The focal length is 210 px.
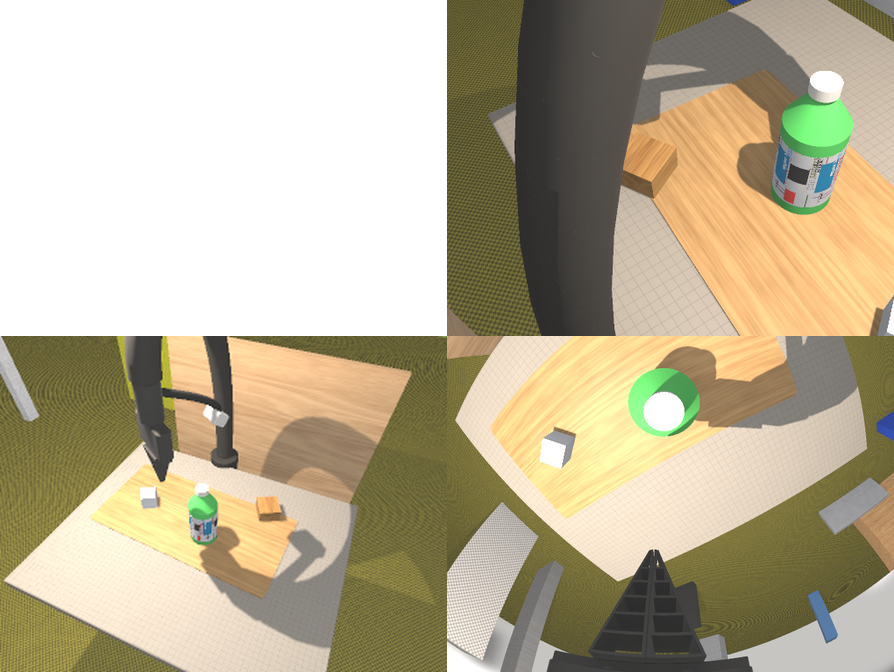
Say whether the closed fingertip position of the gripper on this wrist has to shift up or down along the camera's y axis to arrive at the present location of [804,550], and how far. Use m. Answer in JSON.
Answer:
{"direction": "down", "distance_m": 0.396}

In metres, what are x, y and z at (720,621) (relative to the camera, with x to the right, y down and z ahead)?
(0.652, 1.517, 2.426)

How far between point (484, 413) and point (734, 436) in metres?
0.472

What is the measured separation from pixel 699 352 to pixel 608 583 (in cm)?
198.0

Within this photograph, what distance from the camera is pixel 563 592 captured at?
6.466ft

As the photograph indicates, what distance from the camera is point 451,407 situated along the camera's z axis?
825 mm

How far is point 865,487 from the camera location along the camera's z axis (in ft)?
4.096

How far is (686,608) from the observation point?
165.6cm

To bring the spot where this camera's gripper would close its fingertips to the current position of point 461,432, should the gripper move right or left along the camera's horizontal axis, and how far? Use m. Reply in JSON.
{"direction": "left", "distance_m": 1.508}

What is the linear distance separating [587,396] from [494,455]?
0.805 feet

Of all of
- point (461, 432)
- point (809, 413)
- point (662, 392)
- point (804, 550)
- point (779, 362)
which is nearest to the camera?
point (662, 392)

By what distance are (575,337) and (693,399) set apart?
22.7 cm

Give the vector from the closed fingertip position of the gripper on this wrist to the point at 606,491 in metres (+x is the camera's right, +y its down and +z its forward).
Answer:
(-0.107, -0.058, 0.234)

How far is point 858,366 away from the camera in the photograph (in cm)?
79.3

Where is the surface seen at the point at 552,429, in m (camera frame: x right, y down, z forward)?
(-0.199, -0.125, 0.308)

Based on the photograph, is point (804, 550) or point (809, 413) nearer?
point (809, 413)

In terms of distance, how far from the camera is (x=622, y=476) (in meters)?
0.365

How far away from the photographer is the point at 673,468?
0.362 m

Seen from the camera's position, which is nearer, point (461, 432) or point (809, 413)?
point (809, 413)

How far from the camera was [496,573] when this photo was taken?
102.1cm

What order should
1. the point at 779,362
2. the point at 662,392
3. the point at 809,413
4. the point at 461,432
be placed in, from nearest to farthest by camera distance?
the point at 662,392, the point at 779,362, the point at 809,413, the point at 461,432

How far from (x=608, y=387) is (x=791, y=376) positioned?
29.4 cm

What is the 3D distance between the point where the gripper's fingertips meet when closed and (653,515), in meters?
0.272

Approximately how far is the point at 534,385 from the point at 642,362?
18.1cm

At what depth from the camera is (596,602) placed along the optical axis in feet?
6.827

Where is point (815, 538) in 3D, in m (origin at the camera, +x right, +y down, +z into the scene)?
(1.328, 0.309, 1.621)
